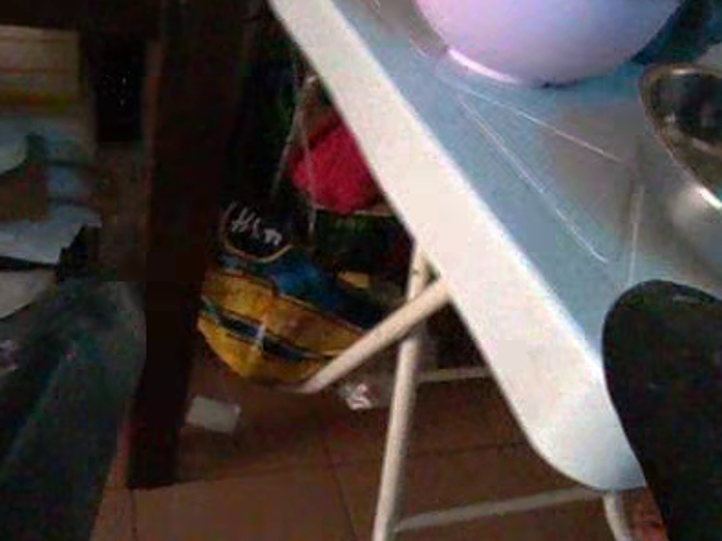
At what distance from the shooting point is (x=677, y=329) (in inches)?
3.44

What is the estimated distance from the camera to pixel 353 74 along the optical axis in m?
0.38

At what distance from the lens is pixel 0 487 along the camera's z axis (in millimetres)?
60

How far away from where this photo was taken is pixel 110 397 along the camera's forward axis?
0.09 m

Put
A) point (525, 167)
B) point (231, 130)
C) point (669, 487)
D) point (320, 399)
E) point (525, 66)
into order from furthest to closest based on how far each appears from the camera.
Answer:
point (320, 399) → point (231, 130) → point (525, 66) → point (525, 167) → point (669, 487)

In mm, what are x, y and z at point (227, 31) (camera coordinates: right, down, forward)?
(-97, -173, 536)

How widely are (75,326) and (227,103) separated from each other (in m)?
0.52

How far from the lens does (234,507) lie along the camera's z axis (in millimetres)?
929

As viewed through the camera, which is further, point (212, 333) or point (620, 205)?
point (212, 333)

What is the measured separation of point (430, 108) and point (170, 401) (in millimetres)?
597

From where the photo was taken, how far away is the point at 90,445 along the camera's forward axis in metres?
0.08

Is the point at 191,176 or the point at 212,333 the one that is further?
the point at 212,333

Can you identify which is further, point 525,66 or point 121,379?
point 525,66

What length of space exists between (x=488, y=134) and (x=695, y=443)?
0.843 feet

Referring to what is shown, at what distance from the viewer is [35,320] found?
0.08 m

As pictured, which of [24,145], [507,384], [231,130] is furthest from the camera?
[24,145]

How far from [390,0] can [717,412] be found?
396 mm

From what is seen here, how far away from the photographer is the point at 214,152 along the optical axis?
60.6 centimetres

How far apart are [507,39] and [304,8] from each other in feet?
0.51

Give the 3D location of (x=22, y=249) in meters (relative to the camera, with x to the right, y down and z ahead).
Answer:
(-0.398, -0.025, 0.854)

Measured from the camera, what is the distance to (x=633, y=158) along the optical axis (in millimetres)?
332

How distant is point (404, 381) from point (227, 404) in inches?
13.95

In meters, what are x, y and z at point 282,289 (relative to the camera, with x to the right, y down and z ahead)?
(-0.098, 0.024, 0.917)
